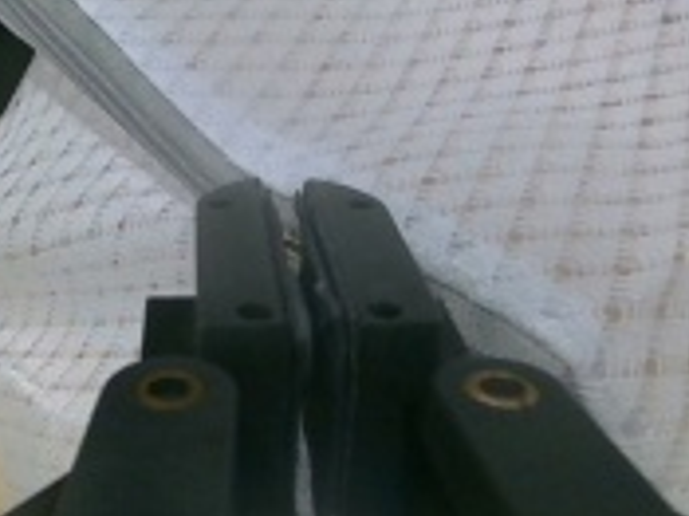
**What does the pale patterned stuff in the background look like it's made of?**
It looks like woven or stitched fabric.

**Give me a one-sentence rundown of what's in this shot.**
A black two-jaw gripper is closed over a grey band that runs across pale material with a brownish grid-like pattern.

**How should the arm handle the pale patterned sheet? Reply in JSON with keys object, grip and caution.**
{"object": "pale patterned sheet", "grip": "light pinch on a loose fold", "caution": "move slowly and avoid snagging or tearing it"}

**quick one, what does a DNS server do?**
It translates domain names into IP addresses.

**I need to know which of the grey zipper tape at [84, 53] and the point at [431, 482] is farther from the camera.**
the grey zipper tape at [84, 53]

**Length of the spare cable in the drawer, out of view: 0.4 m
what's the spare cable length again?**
0.4 m

